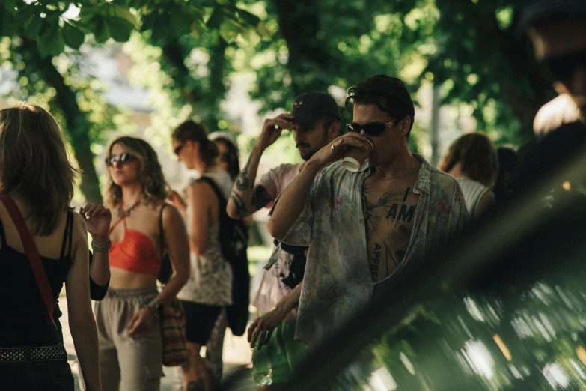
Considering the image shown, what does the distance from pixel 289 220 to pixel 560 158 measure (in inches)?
177

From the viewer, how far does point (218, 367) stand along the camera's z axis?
12.2m

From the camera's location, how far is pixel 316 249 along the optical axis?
652cm

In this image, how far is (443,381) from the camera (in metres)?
2.13

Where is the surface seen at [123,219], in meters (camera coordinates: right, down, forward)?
(-1.11, 0.16, 9.72)

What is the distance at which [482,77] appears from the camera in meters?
18.5

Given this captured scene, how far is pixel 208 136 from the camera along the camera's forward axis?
13437 mm

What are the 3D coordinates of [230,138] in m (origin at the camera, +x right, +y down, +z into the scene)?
(-0.58, -0.52, 13.70)

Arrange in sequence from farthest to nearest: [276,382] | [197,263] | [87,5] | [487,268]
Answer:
[197,263] > [87,5] > [276,382] > [487,268]

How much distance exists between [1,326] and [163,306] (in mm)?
4116

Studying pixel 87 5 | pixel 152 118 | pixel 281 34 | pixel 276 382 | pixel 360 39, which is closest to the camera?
pixel 276 382

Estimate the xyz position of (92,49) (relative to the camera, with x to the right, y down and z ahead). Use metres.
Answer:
(-4.07, -2.97, 30.14)

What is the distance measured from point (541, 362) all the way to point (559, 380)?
4 cm

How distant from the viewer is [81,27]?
10070 millimetres

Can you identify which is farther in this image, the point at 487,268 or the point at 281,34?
the point at 281,34

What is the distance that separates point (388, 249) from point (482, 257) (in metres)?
4.12

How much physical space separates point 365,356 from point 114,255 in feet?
24.5

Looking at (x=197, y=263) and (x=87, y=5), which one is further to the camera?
(x=197, y=263)

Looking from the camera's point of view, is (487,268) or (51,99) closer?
(487,268)

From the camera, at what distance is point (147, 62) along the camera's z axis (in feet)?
108

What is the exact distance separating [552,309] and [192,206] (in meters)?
9.77

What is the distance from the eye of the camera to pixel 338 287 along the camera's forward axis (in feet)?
20.6

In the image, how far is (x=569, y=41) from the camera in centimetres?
236
